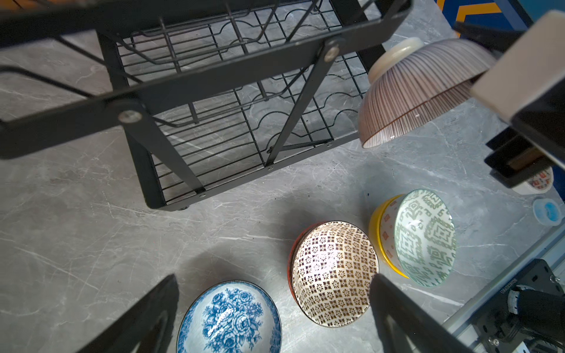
Which object is closer to the gripper's fingertips, the blue bowl at (230, 321) or the dish rack at (240, 83)? Answer in JSON. Answer: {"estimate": "dish rack"}
What is the depth of the yellow bowl at (377, 215) relative to the dish rack at (240, 83), as seen from the camera: closer or farther? Answer in JSON. Answer: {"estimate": "farther"}
in this photo, which way does the yellow bowl at (377, 215) have to slide to end up at the dish rack at (240, 83): right or left? Answer in JSON. Answer: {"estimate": "left"}
From the yellow bowl at (377, 215), which vertical direction in the image leads to the dish rack at (240, 83)? Say up or down. Answer in JSON. Answer: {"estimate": "up"}
